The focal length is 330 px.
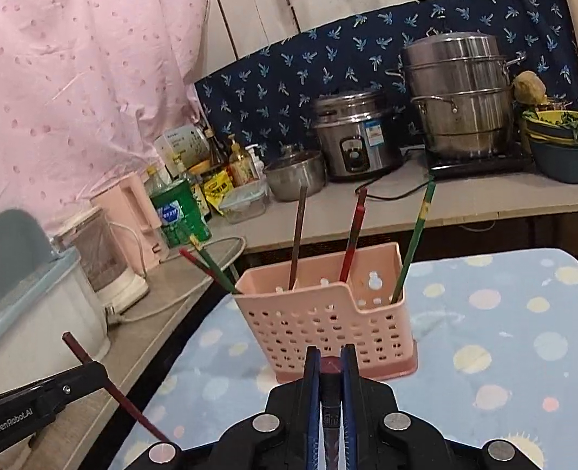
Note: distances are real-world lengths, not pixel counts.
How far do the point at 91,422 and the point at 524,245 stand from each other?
3.102 feet

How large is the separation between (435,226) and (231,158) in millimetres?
804

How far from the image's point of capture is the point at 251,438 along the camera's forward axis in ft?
0.22

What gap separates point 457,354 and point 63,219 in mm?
901

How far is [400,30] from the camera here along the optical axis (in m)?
0.94

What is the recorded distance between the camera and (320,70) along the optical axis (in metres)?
1.11

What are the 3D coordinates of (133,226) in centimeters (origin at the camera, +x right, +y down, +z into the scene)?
(-39.4, -3.1, 78.8)

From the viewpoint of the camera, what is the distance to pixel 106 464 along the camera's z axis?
0.37 meters

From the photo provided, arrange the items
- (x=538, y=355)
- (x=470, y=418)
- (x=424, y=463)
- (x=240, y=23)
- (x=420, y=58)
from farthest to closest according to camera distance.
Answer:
(x=240, y=23) > (x=420, y=58) > (x=538, y=355) > (x=470, y=418) > (x=424, y=463)

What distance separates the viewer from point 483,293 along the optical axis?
0.42 m

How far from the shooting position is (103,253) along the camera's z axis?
70.5cm

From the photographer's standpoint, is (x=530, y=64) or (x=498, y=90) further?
(x=530, y=64)

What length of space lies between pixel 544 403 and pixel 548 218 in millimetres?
579

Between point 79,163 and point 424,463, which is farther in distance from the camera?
point 79,163

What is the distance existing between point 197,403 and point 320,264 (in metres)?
0.27

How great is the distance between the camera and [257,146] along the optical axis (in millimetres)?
1294

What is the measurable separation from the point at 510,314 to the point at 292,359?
0.967 feet

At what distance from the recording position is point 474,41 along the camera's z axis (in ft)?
1.99

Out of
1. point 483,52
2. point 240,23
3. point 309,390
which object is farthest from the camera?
point 240,23

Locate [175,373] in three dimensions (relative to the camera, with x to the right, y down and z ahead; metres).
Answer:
(-0.198, 0.225, 0.508)

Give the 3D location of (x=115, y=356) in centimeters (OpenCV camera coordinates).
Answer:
(-31.3, 20.0, 50.7)

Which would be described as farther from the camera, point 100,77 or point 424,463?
point 100,77

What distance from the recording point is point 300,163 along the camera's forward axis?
3.143ft
